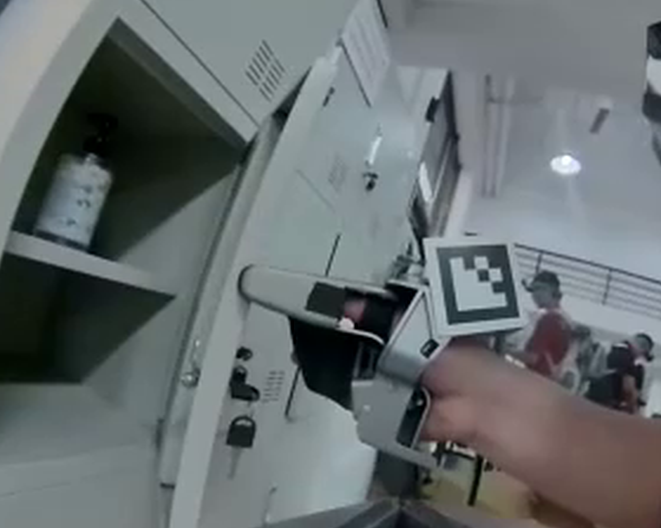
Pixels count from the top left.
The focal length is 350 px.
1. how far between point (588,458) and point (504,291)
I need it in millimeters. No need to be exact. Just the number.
139
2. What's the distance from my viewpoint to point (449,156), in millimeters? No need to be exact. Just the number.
5614
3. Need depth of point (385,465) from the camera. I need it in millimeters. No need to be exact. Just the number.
1301
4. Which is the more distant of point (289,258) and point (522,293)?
point (289,258)
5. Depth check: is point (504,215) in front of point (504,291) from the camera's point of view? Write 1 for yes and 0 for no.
0
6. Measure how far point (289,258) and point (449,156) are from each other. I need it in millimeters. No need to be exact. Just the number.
5625
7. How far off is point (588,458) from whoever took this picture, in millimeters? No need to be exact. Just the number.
185
